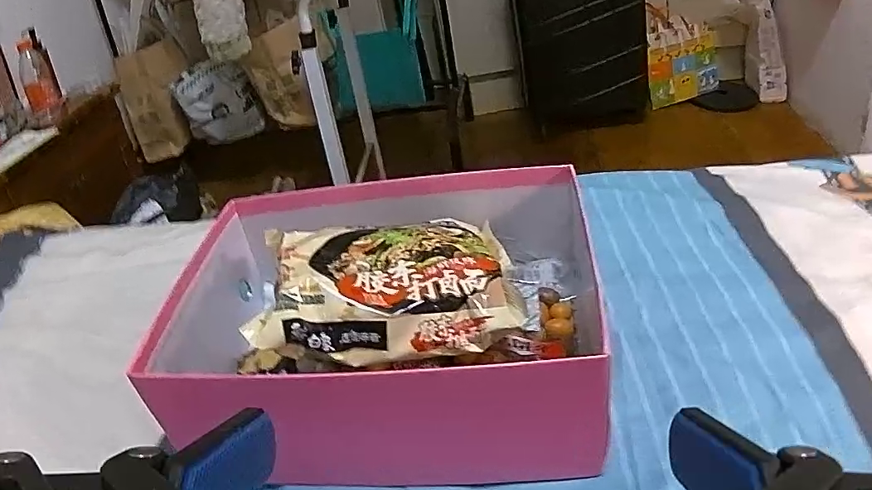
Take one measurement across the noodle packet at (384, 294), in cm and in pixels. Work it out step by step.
Actual span ~ 13.7 cm
Edges: (275, 302), (509, 285)
Span in the image = sqrt((509 - 275)**2 + (302 - 285)**2) = 235 px
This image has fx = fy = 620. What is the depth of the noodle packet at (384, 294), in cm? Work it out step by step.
Depth = focal length * actual span / span in the image = 620 * 13.7 / 235 = 36.1 cm
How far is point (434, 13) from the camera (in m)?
1.488
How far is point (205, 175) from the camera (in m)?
1.662
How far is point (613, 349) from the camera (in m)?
0.445
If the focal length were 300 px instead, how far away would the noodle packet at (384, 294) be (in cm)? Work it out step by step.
Depth = focal length * actual span / span in the image = 300 * 13.7 / 235 = 17.5 cm
